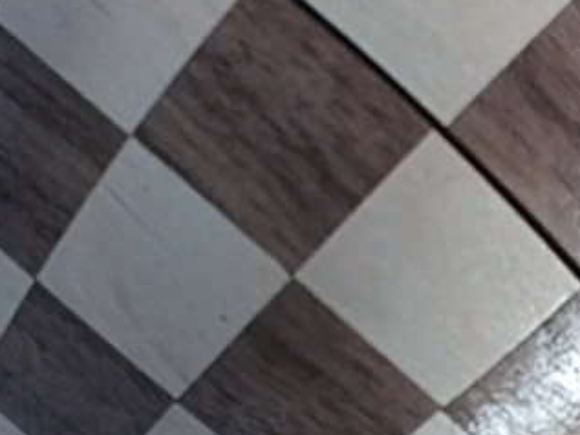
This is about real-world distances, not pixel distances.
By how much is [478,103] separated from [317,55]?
22 mm

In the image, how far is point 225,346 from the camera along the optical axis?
0.092 metres

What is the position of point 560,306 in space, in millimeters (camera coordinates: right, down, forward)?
(39, 12, 82)

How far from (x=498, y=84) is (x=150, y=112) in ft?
0.154

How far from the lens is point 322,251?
0.281ft

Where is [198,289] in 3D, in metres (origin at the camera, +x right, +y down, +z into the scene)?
(-0.014, 0.011, 0.090)

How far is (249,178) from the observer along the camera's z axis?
0.085 metres

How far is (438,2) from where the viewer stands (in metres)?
0.075

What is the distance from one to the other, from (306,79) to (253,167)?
14mm

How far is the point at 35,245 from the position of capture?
0.305 ft

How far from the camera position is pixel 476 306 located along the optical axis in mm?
84

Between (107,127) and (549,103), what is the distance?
61mm

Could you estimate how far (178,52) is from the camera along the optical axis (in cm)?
8.2

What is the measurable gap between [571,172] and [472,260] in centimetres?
1.8

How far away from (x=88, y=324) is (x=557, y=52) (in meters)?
0.080

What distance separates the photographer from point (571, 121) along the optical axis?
0.248 ft

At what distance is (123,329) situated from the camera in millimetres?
94

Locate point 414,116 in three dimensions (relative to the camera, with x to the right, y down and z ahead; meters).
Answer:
(0.016, -0.013, 0.079)
